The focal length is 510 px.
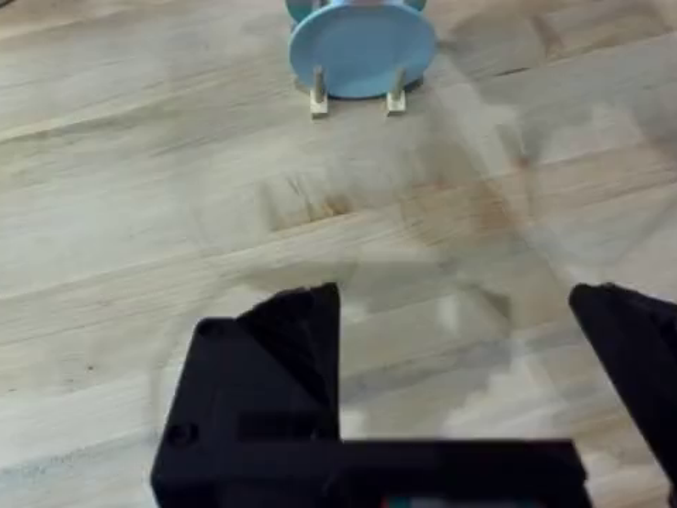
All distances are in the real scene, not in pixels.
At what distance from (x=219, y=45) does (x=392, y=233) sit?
0.759 ft

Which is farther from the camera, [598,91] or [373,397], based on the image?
[598,91]

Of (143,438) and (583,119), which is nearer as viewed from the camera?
(143,438)

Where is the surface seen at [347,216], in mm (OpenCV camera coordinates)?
(8, -33, 455)

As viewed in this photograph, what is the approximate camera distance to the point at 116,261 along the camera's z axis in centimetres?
44.8

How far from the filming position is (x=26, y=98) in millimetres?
459

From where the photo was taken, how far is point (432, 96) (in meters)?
0.467

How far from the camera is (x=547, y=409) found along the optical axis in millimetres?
443

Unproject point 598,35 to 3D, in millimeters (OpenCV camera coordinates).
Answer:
(241, -201, 476)

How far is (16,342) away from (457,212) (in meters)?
0.399

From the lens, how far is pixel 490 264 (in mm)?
454

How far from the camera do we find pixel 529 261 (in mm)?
455

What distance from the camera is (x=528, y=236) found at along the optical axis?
0.457m

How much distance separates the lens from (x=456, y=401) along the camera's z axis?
0.442 metres

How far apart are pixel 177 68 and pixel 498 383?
39.9cm

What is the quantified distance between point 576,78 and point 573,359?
254 millimetres

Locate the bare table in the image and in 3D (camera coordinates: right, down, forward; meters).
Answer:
[78,254], at (-0.226, 0.001, 0.447)
